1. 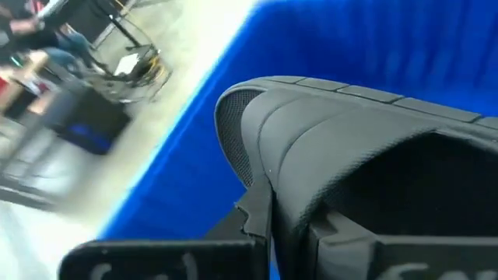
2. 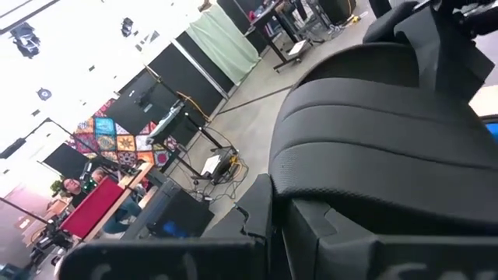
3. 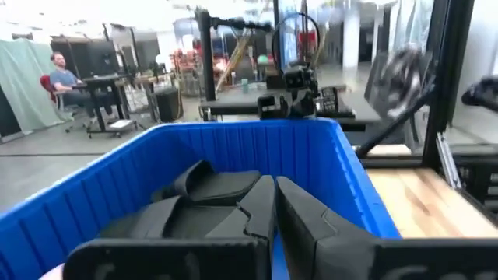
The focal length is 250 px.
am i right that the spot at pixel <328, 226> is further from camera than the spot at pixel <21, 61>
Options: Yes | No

No

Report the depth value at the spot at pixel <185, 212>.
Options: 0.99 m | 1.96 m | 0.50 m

0.50 m

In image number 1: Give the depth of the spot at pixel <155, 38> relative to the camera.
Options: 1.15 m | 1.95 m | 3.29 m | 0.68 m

3.29 m

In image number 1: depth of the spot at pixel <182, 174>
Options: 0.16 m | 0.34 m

0.34 m

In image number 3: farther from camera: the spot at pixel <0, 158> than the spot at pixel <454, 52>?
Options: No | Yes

Yes

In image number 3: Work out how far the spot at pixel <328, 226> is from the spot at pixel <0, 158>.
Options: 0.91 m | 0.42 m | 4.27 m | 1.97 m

4.27 m

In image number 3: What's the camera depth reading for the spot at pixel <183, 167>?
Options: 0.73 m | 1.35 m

0.73 m

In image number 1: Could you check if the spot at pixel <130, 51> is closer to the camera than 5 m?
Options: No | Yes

Yes

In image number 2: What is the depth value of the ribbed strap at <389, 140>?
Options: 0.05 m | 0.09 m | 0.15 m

0.09 m

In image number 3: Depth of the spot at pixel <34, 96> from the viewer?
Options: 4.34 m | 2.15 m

4.34 m

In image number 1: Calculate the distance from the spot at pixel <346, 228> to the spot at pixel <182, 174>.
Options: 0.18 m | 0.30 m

0.30 m

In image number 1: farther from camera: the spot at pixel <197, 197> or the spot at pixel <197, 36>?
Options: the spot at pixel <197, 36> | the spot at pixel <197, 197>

the spot at pixel <197, 36>

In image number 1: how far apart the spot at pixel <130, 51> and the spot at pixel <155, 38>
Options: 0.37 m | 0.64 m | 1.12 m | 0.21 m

0.37 m

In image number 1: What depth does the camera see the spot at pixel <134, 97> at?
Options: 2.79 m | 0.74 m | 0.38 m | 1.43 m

2.79 m

